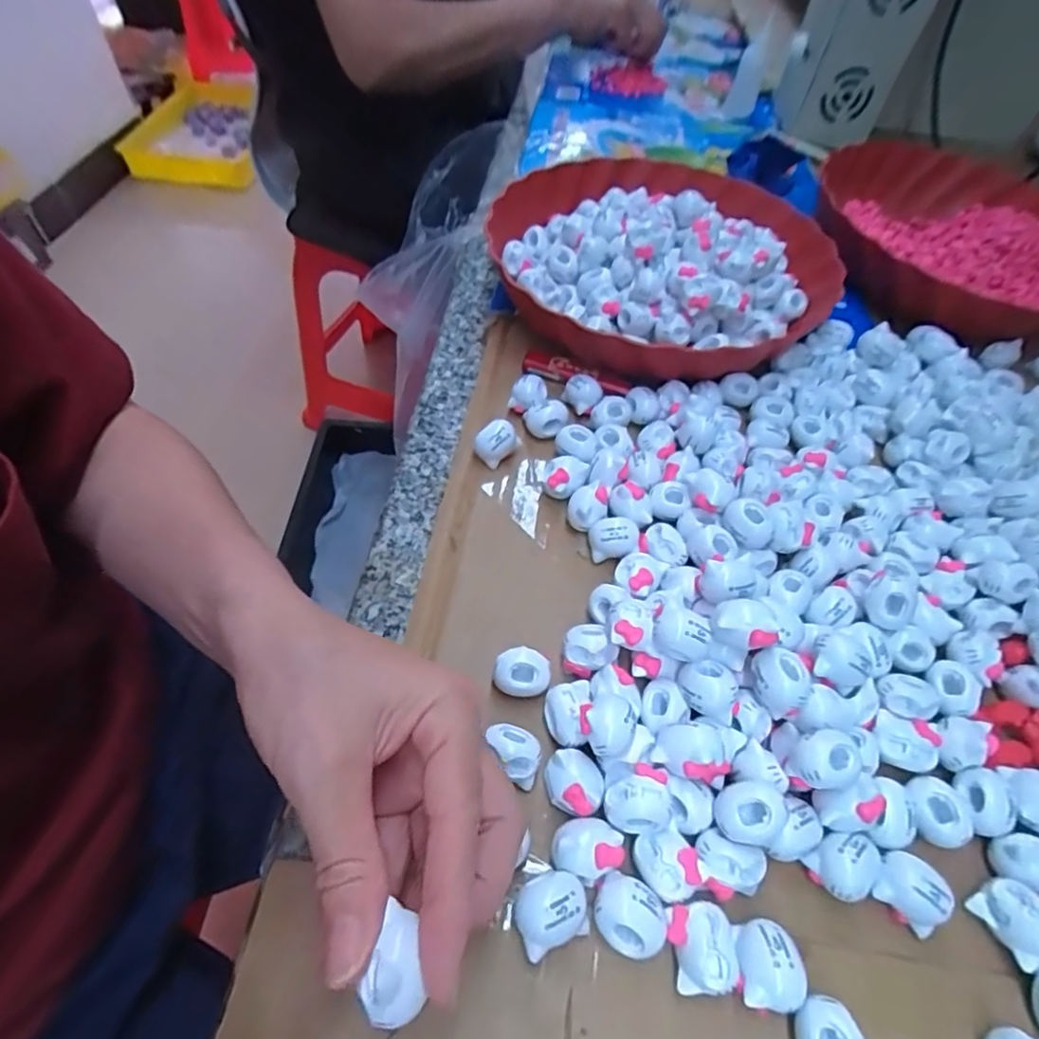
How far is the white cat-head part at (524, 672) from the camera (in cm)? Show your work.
Edges: (492, 672), (550, 673)
Real span ≈ 2.6 cm
Apparent span = √((550 − 492)² + (673 − 672)²) = 58 px
Focal length ≈ 580 px
Depth = focal length × real span / apparent span = 580 × 2.6 / 58 = 26.0 cm
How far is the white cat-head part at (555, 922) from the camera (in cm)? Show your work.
Edges: (516, 931), (585, 890)
Real span ≈ 2.8 cm
Apparent span = √((585 − 516)² + (931 − 890)²) = 80 px
Depth = focal length × real span / apparent span = 580 × 2.8 / 80 = 20.3 cm
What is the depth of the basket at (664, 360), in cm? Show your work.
Edges: (494, 265), (845, 267)
Real span ≈ 25.1 cm
Apparent span = √((845 − 494)² + (267 − 265)²) = 351 px
Depth = focal length × real span / apparent span = 580 × 25.1 / 351 = 41.5 cm
